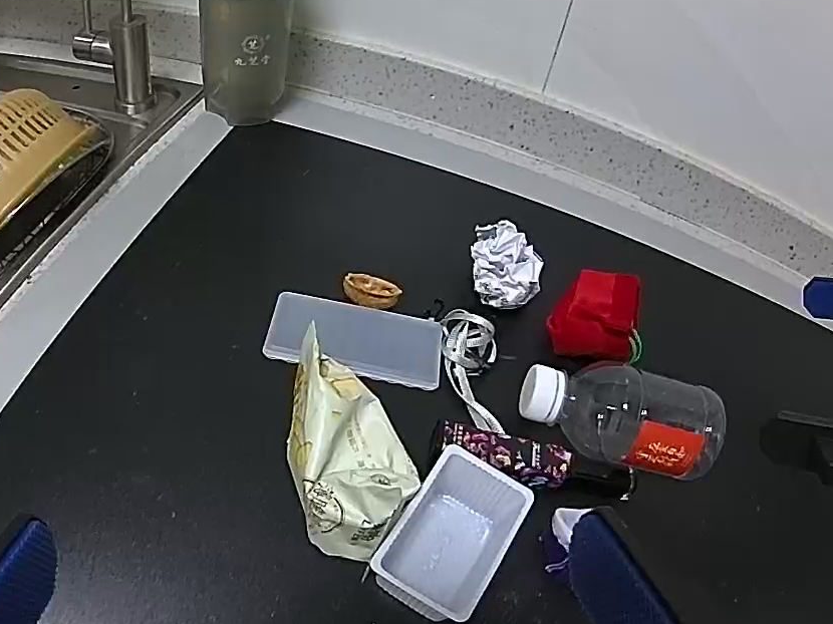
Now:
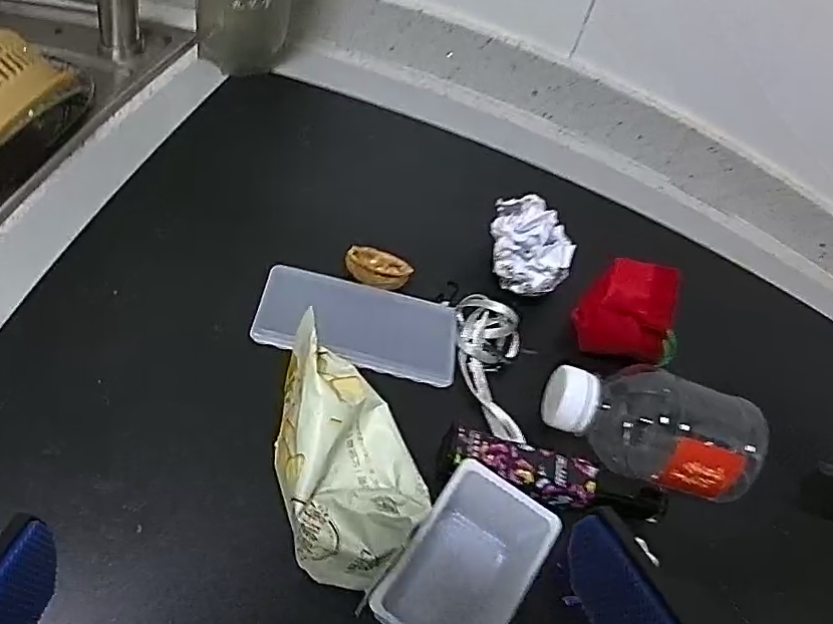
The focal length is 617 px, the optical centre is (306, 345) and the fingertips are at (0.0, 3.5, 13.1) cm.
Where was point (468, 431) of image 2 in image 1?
[453, 424]
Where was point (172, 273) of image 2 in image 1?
[193, 301]
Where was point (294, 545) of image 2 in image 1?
[306, 522]
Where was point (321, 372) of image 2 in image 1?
[323, 375]
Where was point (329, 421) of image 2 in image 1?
[331, 414]
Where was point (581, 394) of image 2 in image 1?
[550, 389]
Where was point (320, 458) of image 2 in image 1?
[324, 445]
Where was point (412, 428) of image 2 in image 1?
[404, 422]
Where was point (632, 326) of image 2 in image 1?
[598, 328]
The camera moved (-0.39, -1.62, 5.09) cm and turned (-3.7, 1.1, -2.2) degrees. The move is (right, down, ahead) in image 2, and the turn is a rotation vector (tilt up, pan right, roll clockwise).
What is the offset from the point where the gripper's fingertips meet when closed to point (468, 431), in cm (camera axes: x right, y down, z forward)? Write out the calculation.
In image 1: (453, 424)
Lens distortion: small
Corrected for the turn = (453, 424) rotated by (3.7, -1.1, 2.2) degrees = (437, 389)
Parallax in y = 389 - 431 = -42 px
Pixels from centre = 389 - 345 = 44 px
Depth = (focal length * move down - pixels from centre * move ahead) / parallax = (617 * (-1.62) - 44 * 5.09) / (-42) = (-999.54 - 223.96) / (-42) = -1223.5 / (-42) = 29.1 cm
Right of the camera ~ 7.8 cm
Down from the camera ~ 4.2 cm
Offset = (right, down, depth) - fingertips = (7.8, 4.2, 29.1) - (0.0, 3.5, 13.1) = (7.8, 0.7, 16.0) cm
Is that point where the fingertips would close? no
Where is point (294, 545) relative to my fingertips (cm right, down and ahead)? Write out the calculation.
In image 1: (306, 522)
Lens distortion: small
Corrected for the turn = (306, 522) rotated by (3.7, -1.1, 2.2) degrees = (288, 479)
Parallax in y = 479 - 545 = -66 px
Pixels from centre = 479 - 345 = 134 px
Depth = (focal length * move down - pixels from centre * move ahead) / parallax = (617 * (-1.62) - 134 * 5.09) / (-66) = (-999.54 - 682.06) / (-66) = -1681.6 / (-66) = 25.5 cm
Right of the camera ~ -0.5 cm
Down from the camera ~ 8.6 cm
Offset = (right, down, depth) - fingertips = (-0.5, 8.6, 25.5) - (0.0, 3.5, 13.1) = (-0.5, 5.1, 12.4) cm
Is that point where the fingertips would close? no
